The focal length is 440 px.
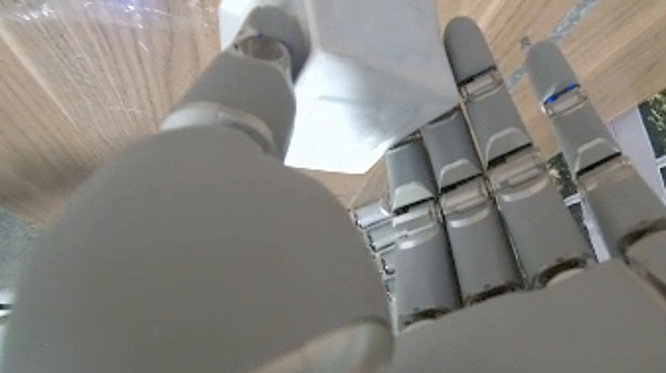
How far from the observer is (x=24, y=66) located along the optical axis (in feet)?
1.000

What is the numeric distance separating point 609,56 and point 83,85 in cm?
43.4

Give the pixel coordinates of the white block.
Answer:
[336, 16]

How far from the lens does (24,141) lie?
39.1 centimetres

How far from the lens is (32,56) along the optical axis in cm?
29.6

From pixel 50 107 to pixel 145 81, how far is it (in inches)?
2.68

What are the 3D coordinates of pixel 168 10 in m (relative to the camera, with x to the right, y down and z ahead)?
(-0.086, -0.089, 0.269)

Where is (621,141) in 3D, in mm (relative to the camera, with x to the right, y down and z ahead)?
(419, -61, 567)

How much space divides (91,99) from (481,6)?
0.900ft

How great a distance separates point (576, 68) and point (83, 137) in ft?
1.424

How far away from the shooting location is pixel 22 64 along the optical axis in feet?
0.993

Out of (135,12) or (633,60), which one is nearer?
(135,12)

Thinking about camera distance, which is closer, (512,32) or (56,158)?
(512,32)

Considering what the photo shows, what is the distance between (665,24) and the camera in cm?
34.0

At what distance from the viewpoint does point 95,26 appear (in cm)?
27.6

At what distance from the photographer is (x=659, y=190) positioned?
20.23 inches

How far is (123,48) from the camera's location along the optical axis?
0.298m

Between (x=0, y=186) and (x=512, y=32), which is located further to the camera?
(x=0, y=186)
